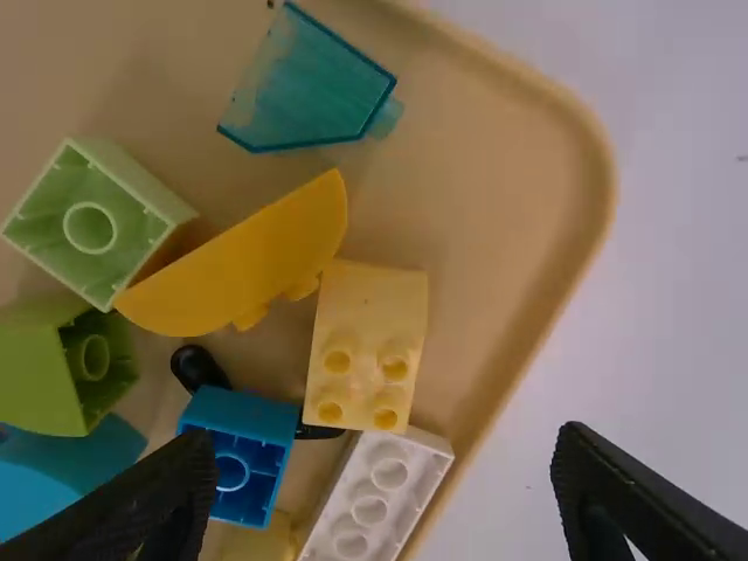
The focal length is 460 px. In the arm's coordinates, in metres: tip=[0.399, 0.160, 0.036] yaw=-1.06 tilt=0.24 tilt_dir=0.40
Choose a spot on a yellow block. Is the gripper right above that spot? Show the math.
Yellow block: at (368, 344)
Where the gripper would land: (382, 371)
Error right in the image: about -0.005 m
Error up in the image: about 0.008 m
Image right, in the arm's axes = (cos(yaw), sin(yaw)) = (cos(-1.06), sin(-1.06)) = (0.489, -0.872)
Image up, in the arm's axes = (-sin(yaw), cos(yaw)) = (0.872, 0.489)
Move = error right * image right + error up * image up = -0.005 * (0.489, -0.872) + 0.008 * (0.872, 0.489) = (0.005, 0.008) m
Goal = tip + move = (0.399, 0.160) + (0.005, 0.008) = (0.404, 0.168) m
Distance to move = sqrt(0.005^2 + 0.008^2) = 0.009 m
Lined up (within 0.02 m)? 0.009 < 0.02, so yes
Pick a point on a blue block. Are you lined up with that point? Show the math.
Blue block: at (240, 454)
Where the gripper would land: (382, 371)
Error right in the image: about -0.042 m
Error up in the image: about -0.021 m
Image right, in the arm's axes = (cos(yaw), sin(yaw)) = (cos(-1.06), sin(-1.06)) = (0.489, -0.872)
Image up, in the arm's axes = (-sin(yaw), cos(yaw)) = (0.872, 0.489)
Move = error right * image right + error up * image up = -0.042 * (0.489, -0.872) + (-0.021) * (0.872, 0.489) = (-0.039, 0.026) m
Goal = tip + move = (0.399, 0.160) + (-0.039, 0.026) = (0.360, 0.186) m
Distance to move = sqrt((-0.039)^2 + 0.026^2) = 0.047 m
Lined up (within 0.02 m)? 0.047 >= 0.02, so no
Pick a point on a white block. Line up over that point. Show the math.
White block: at (376, 497)
Where the gripper would land: (382, 371)
Error right in the image: about -0.002 m
Error up in the image: about -0.051 m
Image right, in the arm's axes = (cos(yaw), sin(yaw)) = (cos(-1.06), sin(-1.06)) = (0.489, -0.872)
Image up, in the arm's axes = (-sin(yaw), cos(yaw)) = (0.872, 0.489)
Move = error right * image right + error up * image up = -0.002 * (0.489, -0.872) + (-0.051) * (0.872, 0.489) = (-0.045, -0.023) m
Goal = tip + move = (0.399, 0.160) + (-0.045, -0.023) = (0.354, 0.137) m
Distance to move = sqrt((-0.045)^2 + (-0.023)^2) = 0.051 m
Lined up before moving (within 0.02 m)? 0.051 >= 0.02, so no
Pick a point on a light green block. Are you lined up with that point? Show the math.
Light green block: at (95, 223)
Where the gripper would land: (382, 371)
Error right in the image: about -0.075 m
Error up in the image: about 0.044 m
Image right, in the arm's axes = (cos(yaw), sin(yaw)) = (cos(-1.06), sin(-1.06)) = (0.489, -0.872)
Image up, in the arm's axes = (-sin(yaw), cos(yaw)) = (0.872, 0.489)
Move = error right * image right + error up * image up = -0.075 * (0.489, -0.872) + 0.044 * (0.872, 0.489) = (0.002, 0.087) m
Goal = tip + move = (0.399, 0.160) + (0.002, 0.087) = (0.401, 0.247) m
Distance to move = sqrt(0.002^2 + 0.087^2) = 0.087 m
Lined up (within 0.02 m)? 0.087 >= 0.02, so no
